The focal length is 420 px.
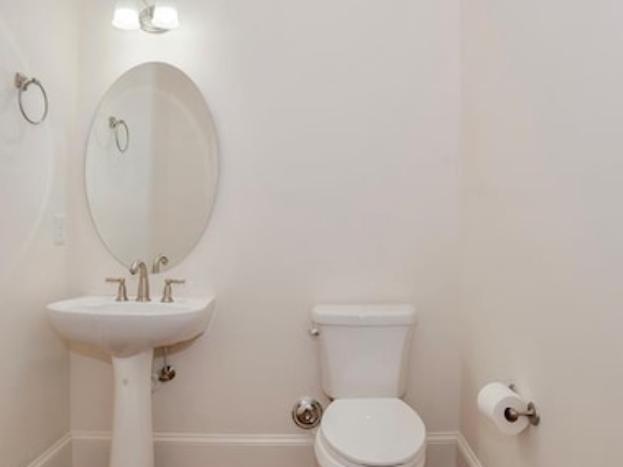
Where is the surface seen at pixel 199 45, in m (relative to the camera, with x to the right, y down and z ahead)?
(-0.43, -0.76, 1.91)

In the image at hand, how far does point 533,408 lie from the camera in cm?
100

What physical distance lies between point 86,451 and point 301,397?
0.94 meters

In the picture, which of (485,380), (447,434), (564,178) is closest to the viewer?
(564,178)

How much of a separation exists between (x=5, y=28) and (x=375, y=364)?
5.47ft

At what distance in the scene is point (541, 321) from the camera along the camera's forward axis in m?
1.00

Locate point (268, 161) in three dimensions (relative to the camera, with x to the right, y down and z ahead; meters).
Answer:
(-0.16, -0.29, 1.83)

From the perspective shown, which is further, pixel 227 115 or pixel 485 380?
pixel 227 115

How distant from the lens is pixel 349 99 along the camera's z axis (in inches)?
71.3

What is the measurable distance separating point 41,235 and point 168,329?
24.9 inches

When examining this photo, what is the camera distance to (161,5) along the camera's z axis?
181 centimetres

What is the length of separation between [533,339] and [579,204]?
1.28 feet

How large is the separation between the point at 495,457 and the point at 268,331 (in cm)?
100

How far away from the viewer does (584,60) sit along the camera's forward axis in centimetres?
91

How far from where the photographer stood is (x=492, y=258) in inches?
53.7

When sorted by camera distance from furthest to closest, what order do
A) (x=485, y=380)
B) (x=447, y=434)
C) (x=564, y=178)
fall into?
(x=447, y=434) → (x=485, y=380) → (x=564, y=178)

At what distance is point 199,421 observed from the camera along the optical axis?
1.81m

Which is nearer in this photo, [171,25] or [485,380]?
[485,380]

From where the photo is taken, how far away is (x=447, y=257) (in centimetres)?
172

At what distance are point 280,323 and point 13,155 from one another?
1074 millimetres

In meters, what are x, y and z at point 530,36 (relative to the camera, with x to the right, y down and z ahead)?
(0.63, -0.56, 1.18)

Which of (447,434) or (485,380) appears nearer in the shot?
(485,380)

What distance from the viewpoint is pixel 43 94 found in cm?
172
